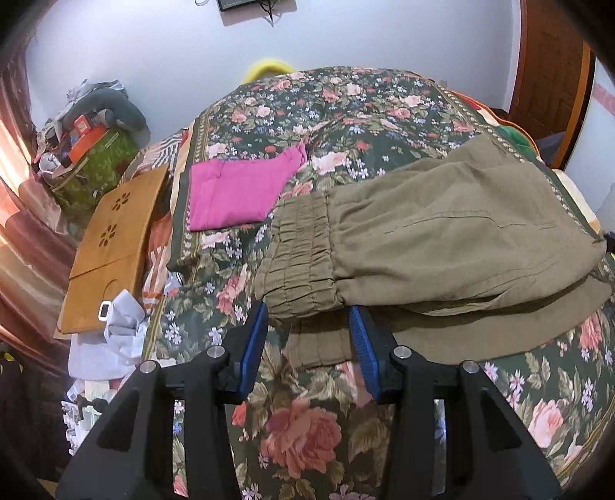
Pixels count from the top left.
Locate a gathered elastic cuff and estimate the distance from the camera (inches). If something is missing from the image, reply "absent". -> (300, 269), 5.6 in
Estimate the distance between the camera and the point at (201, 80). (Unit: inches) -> 41.7 in.
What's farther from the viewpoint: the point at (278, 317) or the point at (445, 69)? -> The point at (445, 69).
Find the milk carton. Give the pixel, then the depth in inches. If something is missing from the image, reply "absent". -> absent
